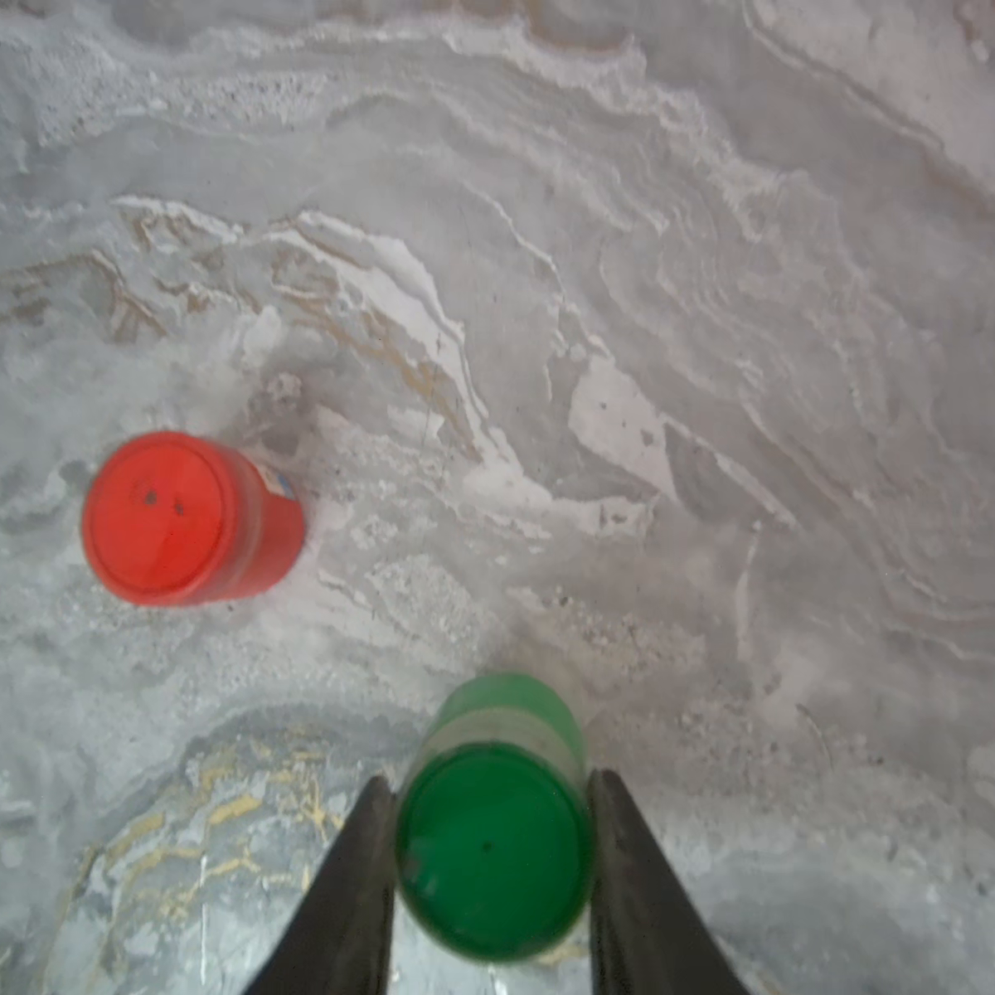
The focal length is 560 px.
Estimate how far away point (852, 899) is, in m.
0.121
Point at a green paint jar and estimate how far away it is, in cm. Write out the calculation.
Pixel: (492, 820)
Endpoints: (397, 826), (587, 810)
Apparent size = √((587 − 397)² + (826 − 810)²) = 191 px
True size ≈ 2.7 cm
Distance from the camera = focal length × true size ÷ apparent size = 560 × 2.7 ÷ 191 = 7.9 cm
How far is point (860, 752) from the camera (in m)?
0.125
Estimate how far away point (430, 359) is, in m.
0.146
